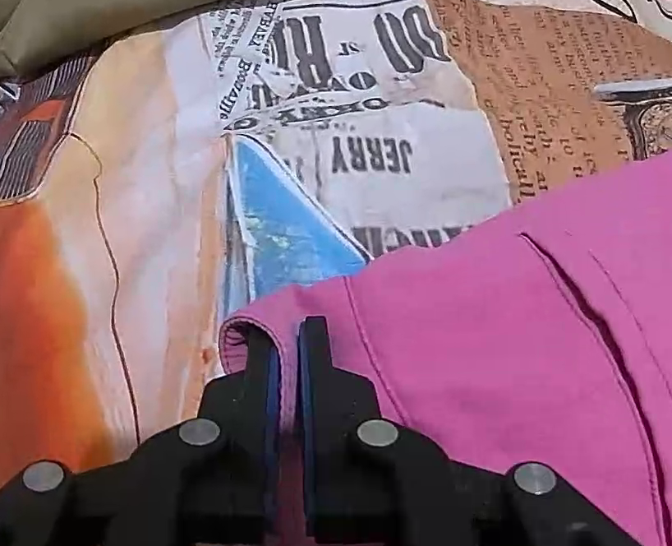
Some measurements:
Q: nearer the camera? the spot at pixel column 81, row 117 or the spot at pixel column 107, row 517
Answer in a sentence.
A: Depth-wise, of the spot at pixel column 81, row 117 and the spot at pixel column 107, row 517, the nearer is the spot at pixel column 107, row 517.
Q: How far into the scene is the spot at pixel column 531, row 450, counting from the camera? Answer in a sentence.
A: The depth of the spot at pixel column 531, row 450 is 11 cm.
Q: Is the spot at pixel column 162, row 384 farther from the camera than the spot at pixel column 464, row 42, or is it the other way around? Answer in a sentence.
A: Ranking the spot at pixel column 162, row 384 and the spot at pixel column 464, row 42 by depth, the farther comes out as the spot at pixel column 464, row 42.
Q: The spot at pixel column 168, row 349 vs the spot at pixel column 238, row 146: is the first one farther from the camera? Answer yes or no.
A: no
